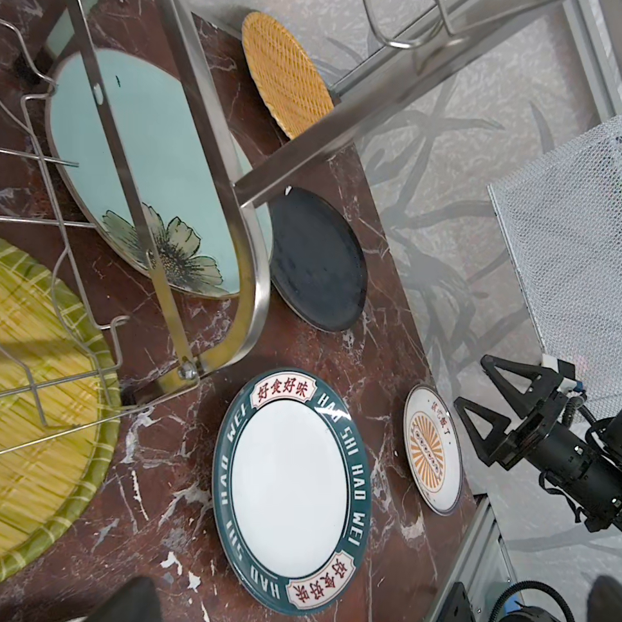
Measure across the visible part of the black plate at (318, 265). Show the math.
Real size ≈ 17.2 cm
Edge pixels: (317, 195), (320, 329)
Size in the image = √((320 - 317)² + (329 - 195)²) = 134 px
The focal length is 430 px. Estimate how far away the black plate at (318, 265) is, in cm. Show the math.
Depth = focal length · real size / size in the image = 430 · 17.2 / 134 = 55.2 cm
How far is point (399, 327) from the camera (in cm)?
69.9
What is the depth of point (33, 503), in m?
0.230
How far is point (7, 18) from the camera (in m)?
0.303
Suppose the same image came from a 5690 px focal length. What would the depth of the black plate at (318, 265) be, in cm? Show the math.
Depth = focal length · real size / size in the image = 5690 · 17.2 / 134 = 730.4 cm
